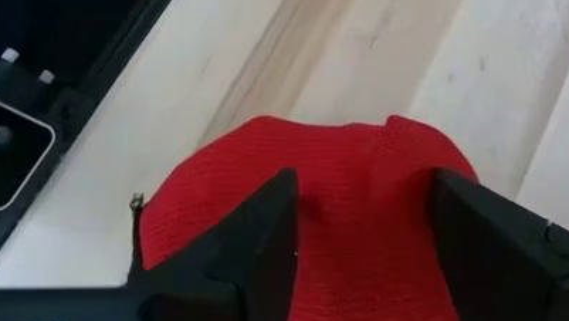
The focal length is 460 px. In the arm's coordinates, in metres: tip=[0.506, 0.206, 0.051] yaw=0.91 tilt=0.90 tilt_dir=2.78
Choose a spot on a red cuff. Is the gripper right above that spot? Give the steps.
Red cuff: at (354, 233)
Going straight down, the gripper lands at: (374, 192)
Error right in the picture ≈ -0.005 m
Error up in the picture ≈ -0.009 m
Picture right, in the arm's axes = (cos(yaw), sin(yaw)) = (cos(0.91), sin(0.91)) = (0.614, 0.790)
Picture up, in the arm's axes = (-sin(yaw), cos(yaw)) = (-0.790, 0.614)
Move = error right × picture right + error up × picture up = -0.005 × (0.614, 0.790) + (-0.009) × (-0.790, 0.614) = (0.004, -0.009) m
Target = tip + move = (0.506, 0.206) + (0.004, -0.009) = (0.510, 0.197) m
Distance to move = √(0.004² + (-0.009)²) = 0.010 m
Lined up (within 0.02 m)? 0.010 < 0.02, so yes
